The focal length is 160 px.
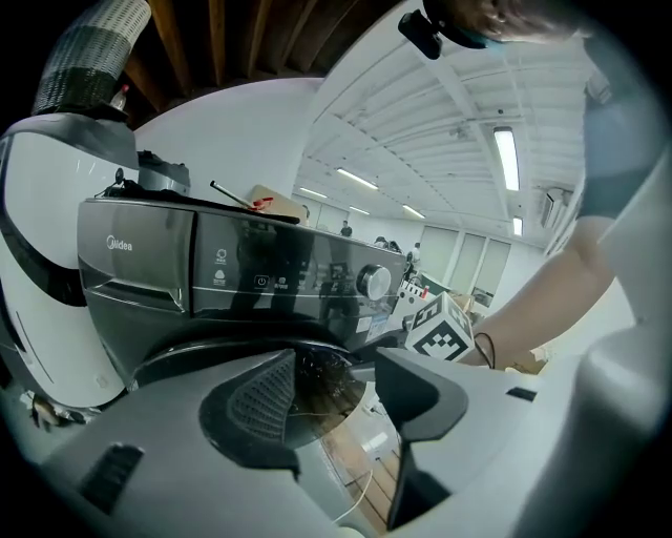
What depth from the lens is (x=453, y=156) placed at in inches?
73.60

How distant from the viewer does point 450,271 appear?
4627 millimetres

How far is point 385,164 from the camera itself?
2.961 m

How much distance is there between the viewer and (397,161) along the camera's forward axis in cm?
268.3

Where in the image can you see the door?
(210, 340)

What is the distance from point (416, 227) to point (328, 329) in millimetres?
6109

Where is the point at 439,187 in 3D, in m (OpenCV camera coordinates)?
(2.407, -1.940, 3.076)

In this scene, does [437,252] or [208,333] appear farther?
[437,252]

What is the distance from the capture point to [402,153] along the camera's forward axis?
2415 mm

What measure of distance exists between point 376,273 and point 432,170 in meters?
3.570

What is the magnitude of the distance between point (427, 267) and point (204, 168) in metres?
6.151

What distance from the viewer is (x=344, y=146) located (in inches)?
106.52

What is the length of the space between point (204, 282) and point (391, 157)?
11.646 ft

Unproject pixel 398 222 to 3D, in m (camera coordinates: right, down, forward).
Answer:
(2.388, -1.856, 5.726)

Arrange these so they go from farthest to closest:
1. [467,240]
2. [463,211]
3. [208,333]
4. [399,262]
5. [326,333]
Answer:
[467,240]
[463,211]
[399,262]
[326,333]
[208,333]

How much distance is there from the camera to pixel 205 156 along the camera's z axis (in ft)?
3.100

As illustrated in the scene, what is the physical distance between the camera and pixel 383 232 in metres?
5.879

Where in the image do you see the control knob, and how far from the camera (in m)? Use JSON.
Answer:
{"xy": [374, 282], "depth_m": 0.278}

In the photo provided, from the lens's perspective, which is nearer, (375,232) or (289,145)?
(289,145)
